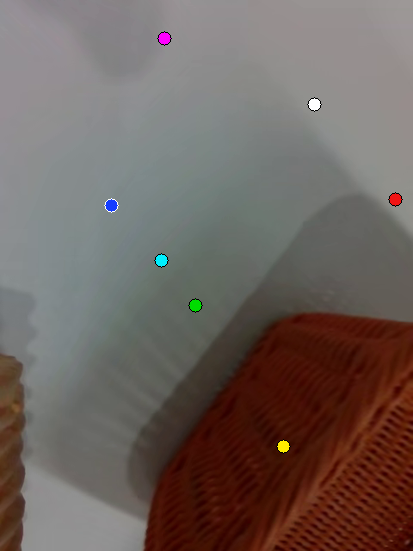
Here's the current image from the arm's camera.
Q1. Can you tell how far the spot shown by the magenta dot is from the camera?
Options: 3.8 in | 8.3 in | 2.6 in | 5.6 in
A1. 8.3 in

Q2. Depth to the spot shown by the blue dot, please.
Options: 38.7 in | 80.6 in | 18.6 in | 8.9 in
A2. 8.9 in

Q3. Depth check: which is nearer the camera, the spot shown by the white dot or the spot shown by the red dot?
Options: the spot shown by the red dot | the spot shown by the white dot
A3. the spot shown by the white dot

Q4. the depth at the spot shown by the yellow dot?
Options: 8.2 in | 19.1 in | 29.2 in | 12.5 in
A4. 8.2 in

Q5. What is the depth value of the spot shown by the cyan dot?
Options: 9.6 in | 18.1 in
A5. 9.6 in

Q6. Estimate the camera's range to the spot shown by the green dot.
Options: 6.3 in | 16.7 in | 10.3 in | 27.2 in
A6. 10.3 in

